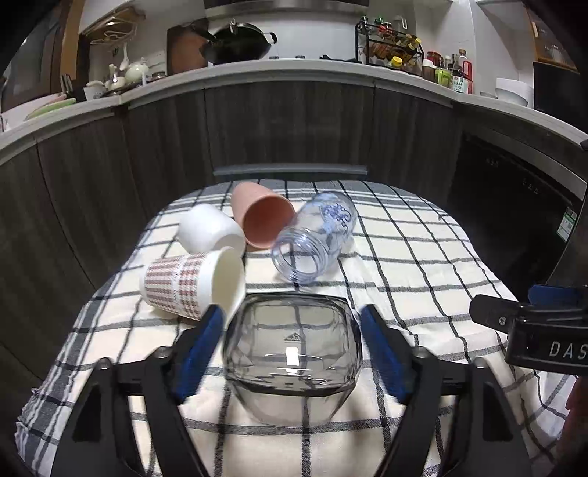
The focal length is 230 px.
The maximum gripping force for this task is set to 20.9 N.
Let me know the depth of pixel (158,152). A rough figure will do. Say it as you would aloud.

seventy-three centimetres

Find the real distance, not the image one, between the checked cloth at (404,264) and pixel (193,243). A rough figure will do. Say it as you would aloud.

twenty-six centimetres

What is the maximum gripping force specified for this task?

20.9 N

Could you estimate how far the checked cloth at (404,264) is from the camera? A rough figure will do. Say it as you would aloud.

twenty-seven centimetres

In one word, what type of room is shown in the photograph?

Kitchen

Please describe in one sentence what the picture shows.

A gripper with two dark fingers is positioned around a clear glass vessel on a checked cloth, with several other cups lying behind it and a kitchen counter in the background.

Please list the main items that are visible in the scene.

Cups, glass containers, cloth, wok, bottles, cabinets

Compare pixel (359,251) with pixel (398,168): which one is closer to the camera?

pixel (359,251)

